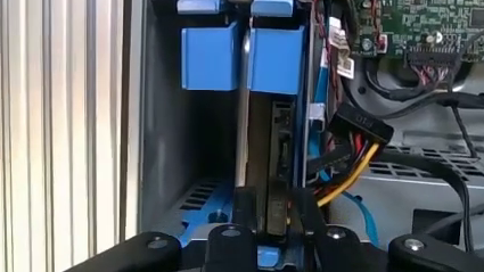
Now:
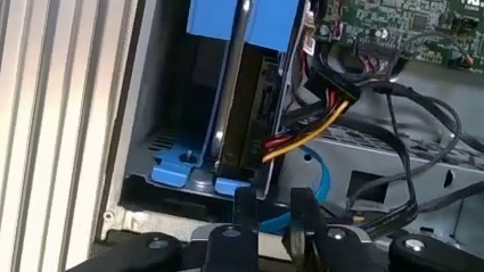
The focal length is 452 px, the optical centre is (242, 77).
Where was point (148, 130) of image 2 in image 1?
[181, 185]
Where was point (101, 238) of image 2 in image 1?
out of view
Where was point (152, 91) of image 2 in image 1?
[173, 148]
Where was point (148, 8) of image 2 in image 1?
[133, 71]
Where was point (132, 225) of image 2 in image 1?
out of view
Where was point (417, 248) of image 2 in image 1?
on the gripper
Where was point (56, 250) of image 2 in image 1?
out of view
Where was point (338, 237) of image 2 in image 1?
on the gripper
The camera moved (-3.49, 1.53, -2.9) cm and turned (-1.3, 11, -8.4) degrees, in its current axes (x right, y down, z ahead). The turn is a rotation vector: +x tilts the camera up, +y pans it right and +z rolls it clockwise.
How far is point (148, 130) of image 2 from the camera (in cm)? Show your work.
Same point in image 1: (181, 185)
Lens distortion: small
Corrected for the turn = (181, 185) rotated by (1.3, -11, 8.4) degrees = (75, 162)
Shift in x = 75 - 148 = -73 px
Pixels from centre = 75 - 242 = -167 px
Depth = (focal length * move right - pixels from centre * move ahead) / shift = (452 * (-3.49) - (-167) * (-2.9)) / (-73) = (-1577.48 - 484.3) / (-73) = -2061.78 / (-73) = 28.2 cm
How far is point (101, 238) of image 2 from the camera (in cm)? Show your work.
Same point in image 1: out of view, so can't triangulate
Depth: about 20.7 cm
